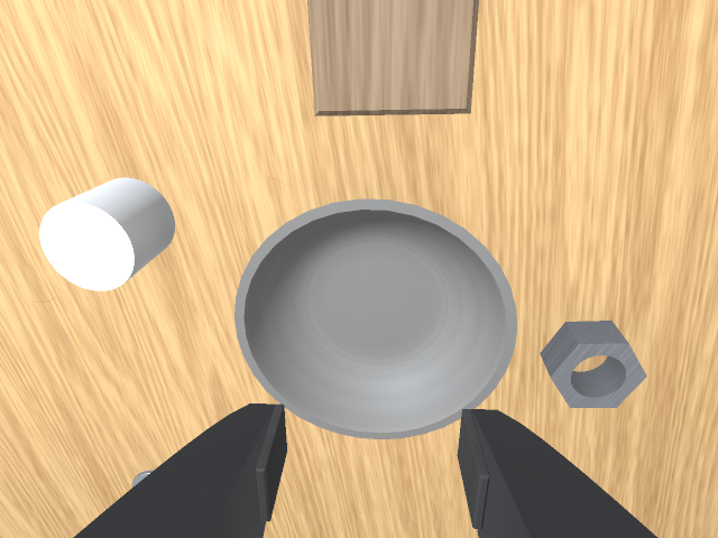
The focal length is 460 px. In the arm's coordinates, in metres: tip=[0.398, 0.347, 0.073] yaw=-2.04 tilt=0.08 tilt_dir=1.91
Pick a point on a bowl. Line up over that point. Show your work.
Bowl: pixel (376, 318)
Where the gripper would land: (380, 333)
Gap right in the image ≈ -0.002 m
Gap up in the image ≈ 0.006 m
Image right, in the arm's axes = (cos(yaw), sin(yaw)) = (cos(-2.04), sin(-2.04)) = (-0.452, -0.892)
Image up, in the arm's axes = (-sin(yaw), cos(yaw)) = (0.892, -0.452)
Move = gap right · image right + gap up · image up = -0.002 · (-0.452, -0.892) + 0.006 · (0.892, -0.452) = (0.006, -0.001) m
New position = tip + move = (0.398, 0.347) + (0.006, -0.001) = (0.404, 0.346) m
Distance to move = √(0.006² + (-0.001)²) = 0.006 m
Lined up already (within 0.02 m)? 0.006 < 0.02, so yes
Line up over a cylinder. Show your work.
Cylinder: pixel (107, 233)
Where the gripper would land: (380, 333)
Gap right in the image ≈ -0.077 m
Gap up in the image ≈ 0.043 m
Image right, in the arm's axes = (cos(yaw), sin(yaw)) = (cos(-2.04), sin(-2.04)) = (-0.452, -0.892)
Image up, in the arm's axes = (-sin(yaw), cos(yaw)) = (0.892, -0.452)
Move = gap right · image right + gap up · image up = -0.077 · (-0.452, -0.892) + 0.043 · (0.892, -0.452) = (0.073, 0.049) m
New position = tip + move = (0.398, 0.347) + (0.073, 0.049) = (0.471, 0.396) m
Distance to move = √(0.073² + 0.049²) = 0.088 m
Lined up already (within 0.02 m)? 0.088 ≥ 0.02, so no
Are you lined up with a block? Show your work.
Block: pixel (393, 56)
Where the gripper would land: (380, 333)
Gap right in the image ≈ 0.002 m
Gap up in the image ≈ 0.087 m
Image right, in the arm's axes = (cos(yaw), sin(yaw)) = (cos(-2.04), sin(-2.04)) = (-0.452, -0.892)
Image up, in the arm's axes = (-sin(yaw), cos(yaw)) = (0.892, -0.452)
Move = gap right · image right + gap up · image up = 0.002 · (-0.452, -0.892) + 0.087 · (0.892, -0.452) = (0.077, -0.041) m
New position = tip + move = (0.398, 0.347) + (0.077, -0.041) = (0.475, 0.306) m
Distance to move = √(0.077² + (-0.041)²) = 0.087 m
Lined up (within 0.02 m)? 0.087 ≥ 0.02, so no
